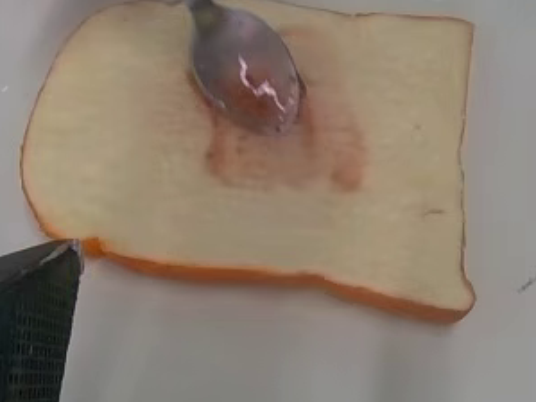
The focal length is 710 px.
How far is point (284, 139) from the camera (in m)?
0.228
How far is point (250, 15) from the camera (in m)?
0.239
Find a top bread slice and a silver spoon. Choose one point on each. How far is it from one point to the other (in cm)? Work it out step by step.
Top bread slice: at (345, 203), depth ≈ 21.8 cm
Silver spoon: at (244, 72), depth ≈ 22.5 cm
Gap across the image ≈ 5.2 cm
Depth gap = 22.5 - 21.8 = 0.7 cm
Straight-line distance = √(gap across the image² + depth gap²) = √(5.2² + 0.7²) = 5.2 cm
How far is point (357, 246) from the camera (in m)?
0.210
